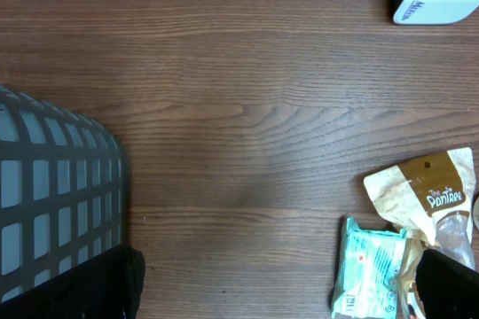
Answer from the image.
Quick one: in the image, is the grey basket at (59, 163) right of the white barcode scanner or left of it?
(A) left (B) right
A

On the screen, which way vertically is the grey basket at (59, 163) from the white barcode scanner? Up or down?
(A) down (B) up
A

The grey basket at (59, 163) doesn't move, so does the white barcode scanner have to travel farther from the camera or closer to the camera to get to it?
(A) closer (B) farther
A

